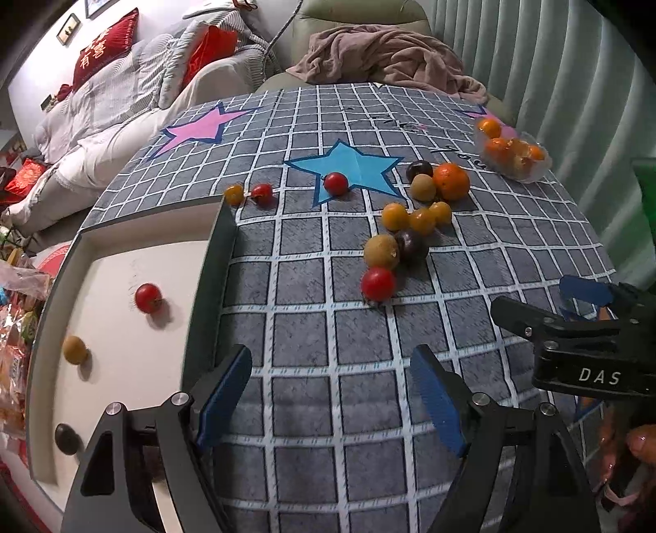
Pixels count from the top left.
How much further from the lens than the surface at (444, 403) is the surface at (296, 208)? approximately 5.6 inches
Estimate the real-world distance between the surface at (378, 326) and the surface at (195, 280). approximately 5.5 inches
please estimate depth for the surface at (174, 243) approximately 7.8 inches
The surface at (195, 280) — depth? approximately 6.9 inches
